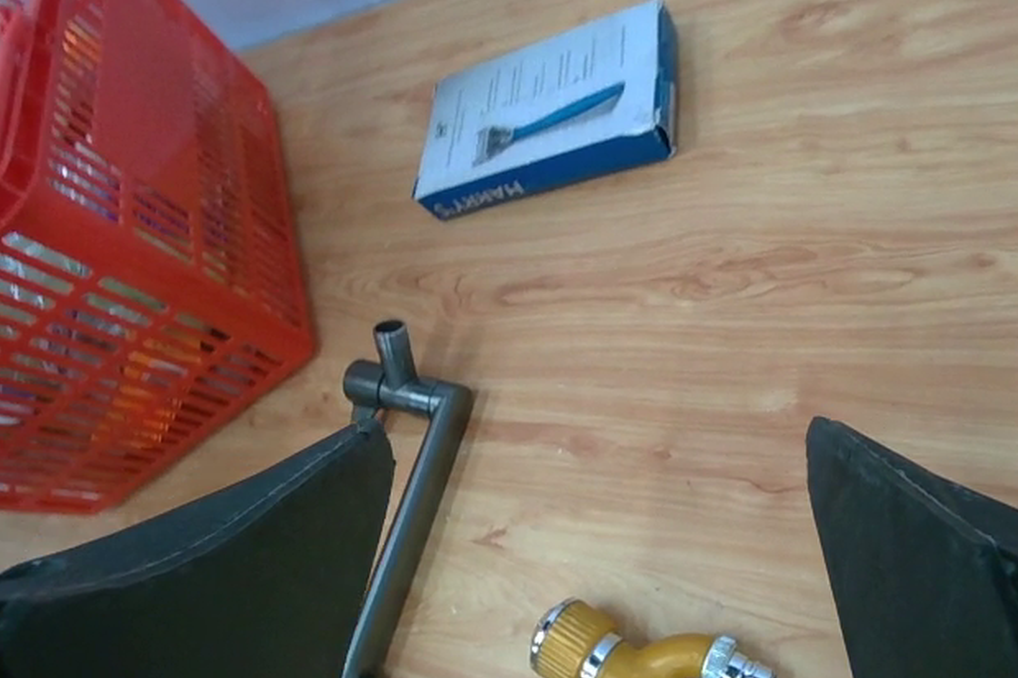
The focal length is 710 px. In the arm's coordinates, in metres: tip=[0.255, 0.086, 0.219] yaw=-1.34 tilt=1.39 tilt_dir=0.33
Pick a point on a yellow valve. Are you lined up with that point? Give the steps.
Yellow valve: pixel (629, 675)
Spot straight below the gripper: (798, 587)
Error right in the image ~ -0.072 m
Error up in the image ~ -0.035 m
Image right, in the arm's axes = (cos(yaw), sin(yaw)) = (cos(-1.34), sin(-1.34)) = (0.229, -0.973)
Image up, in the arm's axes = (-sin(yaw), cos(yaw)) = (0.973, 0.229)
Move = error right * image right + error up * image up = -0.072 * (0.229, -0.973) + (-0.035) * (0.973, 0.229) = (-0.051, 0.062) m
New position = tip + move = (0.255, 0.086) + (-0.051, 0.062) = (0.204, 0.148) m
Length of the move = sqrt((-0.051)**2 + 0.062**2) = 0.080 m
Lined up (within 0.02 m)? 0.080 >= 0.02, so no
